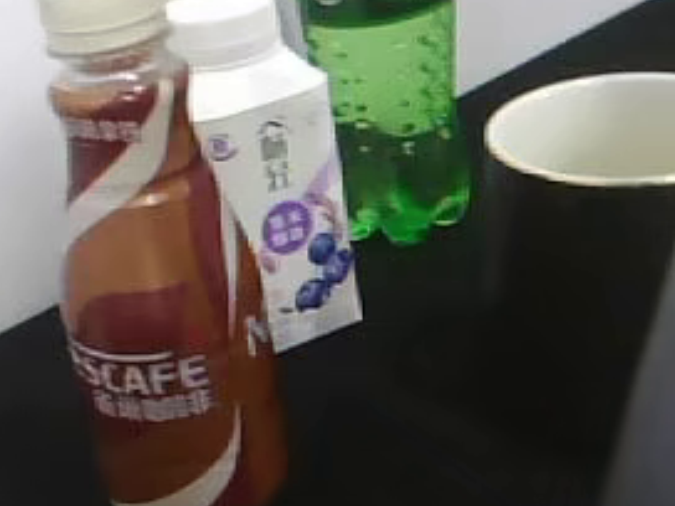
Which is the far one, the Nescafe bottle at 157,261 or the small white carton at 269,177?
The small white carton lies farther out.
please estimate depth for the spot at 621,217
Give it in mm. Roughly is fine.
Looks like 324 millimetres.
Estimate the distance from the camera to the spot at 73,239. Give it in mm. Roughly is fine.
It's about 323 millimetres away.
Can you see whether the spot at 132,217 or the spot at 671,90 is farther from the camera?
I'd go with the spot at 671,90.
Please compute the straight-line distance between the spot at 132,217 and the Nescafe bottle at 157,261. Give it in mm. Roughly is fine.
Somewhere around 13 millimetres.
